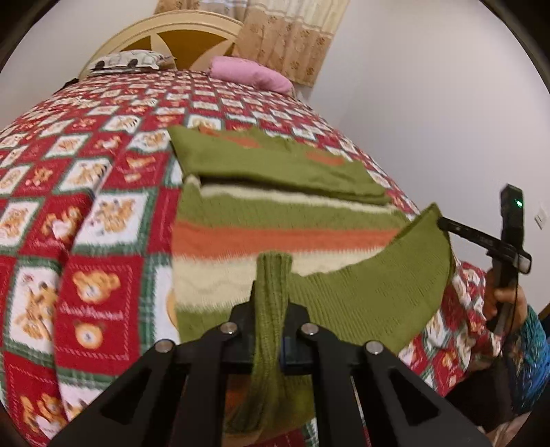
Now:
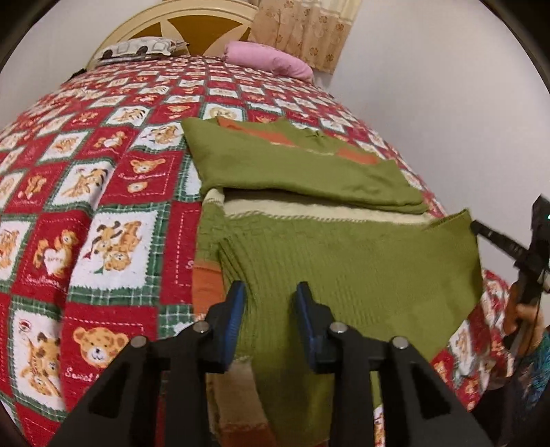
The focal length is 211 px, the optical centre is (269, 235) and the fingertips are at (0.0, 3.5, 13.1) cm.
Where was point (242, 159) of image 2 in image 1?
[217, 156]
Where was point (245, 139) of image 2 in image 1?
[221, 142]
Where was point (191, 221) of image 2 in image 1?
[174, 200]
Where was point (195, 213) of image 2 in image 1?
[177, 195]
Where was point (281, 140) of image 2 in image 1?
[252, 145]
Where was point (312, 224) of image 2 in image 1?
[270, 204]
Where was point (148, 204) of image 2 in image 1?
[141, 189]
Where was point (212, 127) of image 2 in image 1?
[194, 133]
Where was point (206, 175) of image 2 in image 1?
[187, 167]
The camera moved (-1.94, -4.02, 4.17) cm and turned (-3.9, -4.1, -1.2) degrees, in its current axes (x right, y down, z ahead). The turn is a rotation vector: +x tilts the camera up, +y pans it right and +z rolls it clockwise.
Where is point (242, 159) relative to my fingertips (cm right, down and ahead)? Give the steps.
Same point in image 1: (217, 156)
Lens distortion: too large to triangulate
Depth by eye ≈ 20.8 cm
Right of the camera ≈ -2.8 cm
Down from the camera ≈ -7.8 cm
From the fingertips = (right, down, depth) - fingertips = (-2.8, -7.8, 20.8) - (0.0, 3.5, 13.1) = (-2.8, -11.3, 7.7) cm
Between the fingers? no
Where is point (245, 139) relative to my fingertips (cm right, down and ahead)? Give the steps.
Same point in image 1: (221, 142)
Lens distortion: too large to triangulate
Depth by eye ≈ 24.6 cm
Right of the camera ≈ -3.0 cm
Down from the camera ≈ -12.1 cm
From the fingertips = (right, down, depth) - fingertips = (-3.0, -12.1, 24.6) - (0.0, 3.5, 13.1) = (-3.0, -15.6, 11.5) cm
Between the fingers? no
